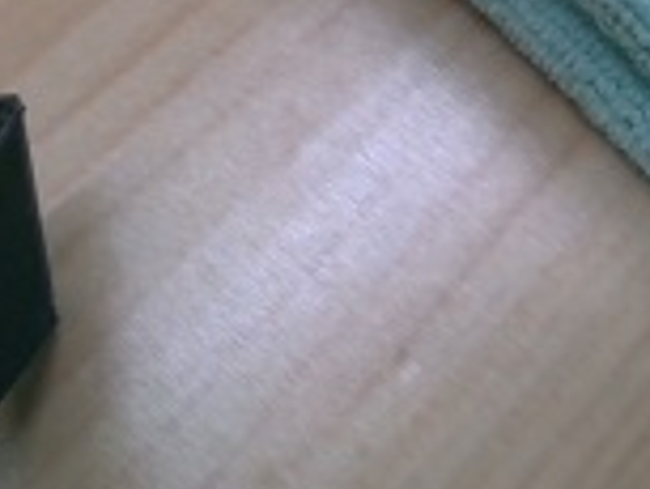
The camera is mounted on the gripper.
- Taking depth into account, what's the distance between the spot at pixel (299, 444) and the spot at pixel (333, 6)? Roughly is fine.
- approximately 5 cm
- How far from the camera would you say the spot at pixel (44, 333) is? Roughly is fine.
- approximately 10 cm
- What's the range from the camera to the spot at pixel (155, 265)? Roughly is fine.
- approximately 10 cm
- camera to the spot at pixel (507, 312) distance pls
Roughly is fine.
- approximately 10 cm
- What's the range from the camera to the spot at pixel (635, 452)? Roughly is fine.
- approximately 9 cm
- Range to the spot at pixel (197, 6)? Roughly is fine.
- approximately 11 cm
